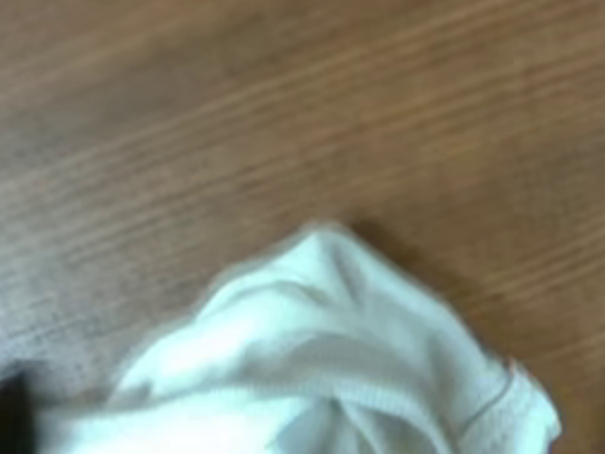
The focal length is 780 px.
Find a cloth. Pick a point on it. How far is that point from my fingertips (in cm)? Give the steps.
Where the fingertips would meet: pixel (350, 401), depth ≈ 9.5 cm
Cloth: pixel (315, 421), depth ≈ 14.9 cm
Forward = object depth − fingertip depth = 14.9 − 9.5 = 5.4 cm
Right of the fingertips ≈ -0.7 cm
Down from the fingertips ≈ 2.4 cm
Total distance = √(forward² + right² + down²) = √(5.4² + (-0.7)² + 2.4²) = 6.0 cm
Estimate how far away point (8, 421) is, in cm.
7.6
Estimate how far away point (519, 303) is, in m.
0.146
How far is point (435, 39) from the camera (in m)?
0.155
